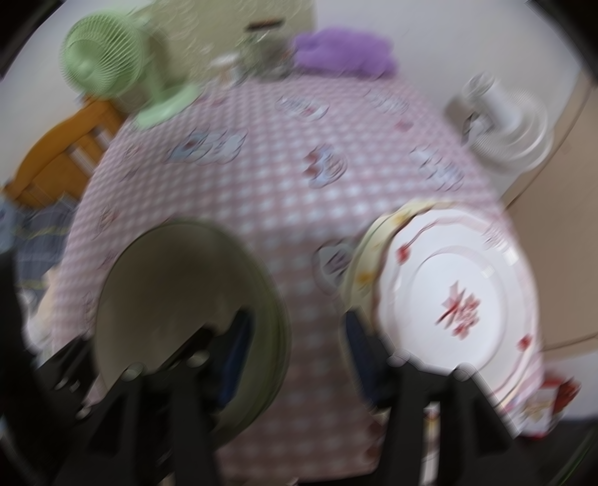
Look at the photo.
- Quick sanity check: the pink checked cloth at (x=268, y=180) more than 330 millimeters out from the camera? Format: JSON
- {"value": false}
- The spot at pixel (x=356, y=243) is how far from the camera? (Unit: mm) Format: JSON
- {"value_mm": 216}
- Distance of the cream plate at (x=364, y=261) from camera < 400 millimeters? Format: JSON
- {"value": true}
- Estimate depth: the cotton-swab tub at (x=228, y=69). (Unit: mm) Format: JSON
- {"value_mm": 336}
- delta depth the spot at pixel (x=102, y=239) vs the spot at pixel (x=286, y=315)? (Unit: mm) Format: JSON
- {"value_mm": 51}
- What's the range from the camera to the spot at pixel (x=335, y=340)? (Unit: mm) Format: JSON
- {"value_mm": 183}
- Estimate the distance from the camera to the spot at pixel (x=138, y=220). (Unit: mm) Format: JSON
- {"value_mm": 250}
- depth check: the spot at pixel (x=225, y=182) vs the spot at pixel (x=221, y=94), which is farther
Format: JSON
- {"value": "spot at pixel (x=221, y=94)"}
